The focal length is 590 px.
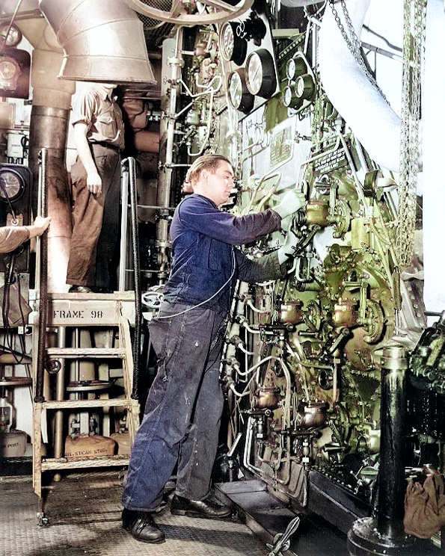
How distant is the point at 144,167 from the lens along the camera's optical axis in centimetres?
466

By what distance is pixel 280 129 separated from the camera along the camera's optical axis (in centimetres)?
353

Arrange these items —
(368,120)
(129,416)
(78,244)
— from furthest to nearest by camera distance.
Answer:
(78,244) > (129,416) > (368,120)

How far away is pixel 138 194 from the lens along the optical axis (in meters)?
4.67

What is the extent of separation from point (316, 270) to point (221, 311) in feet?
1.78

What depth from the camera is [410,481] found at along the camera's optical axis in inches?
74.5

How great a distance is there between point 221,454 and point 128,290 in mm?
1439

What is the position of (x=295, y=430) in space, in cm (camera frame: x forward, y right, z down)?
(292, 36, 76)

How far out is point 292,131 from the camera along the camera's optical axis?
3367 mm

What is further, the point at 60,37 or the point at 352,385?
the point at 60,37

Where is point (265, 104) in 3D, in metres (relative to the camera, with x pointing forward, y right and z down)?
(3.72, 0.28, -1.10)

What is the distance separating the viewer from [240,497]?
3271mm

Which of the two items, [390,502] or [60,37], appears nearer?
[390,502]

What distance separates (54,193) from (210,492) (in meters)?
2.38

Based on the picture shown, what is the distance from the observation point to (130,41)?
378cm

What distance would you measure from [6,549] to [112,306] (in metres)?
1.69

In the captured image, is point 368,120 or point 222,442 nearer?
point 368,120

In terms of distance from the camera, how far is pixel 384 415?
193 centimetres

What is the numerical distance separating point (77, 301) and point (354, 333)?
1993 millimetres

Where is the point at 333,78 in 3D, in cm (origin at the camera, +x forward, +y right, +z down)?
(252, 48, -86)

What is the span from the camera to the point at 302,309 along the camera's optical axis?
3.14 metres

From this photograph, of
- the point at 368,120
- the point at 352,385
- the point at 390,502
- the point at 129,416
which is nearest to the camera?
the point at 390,502

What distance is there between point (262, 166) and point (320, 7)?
1.08 m
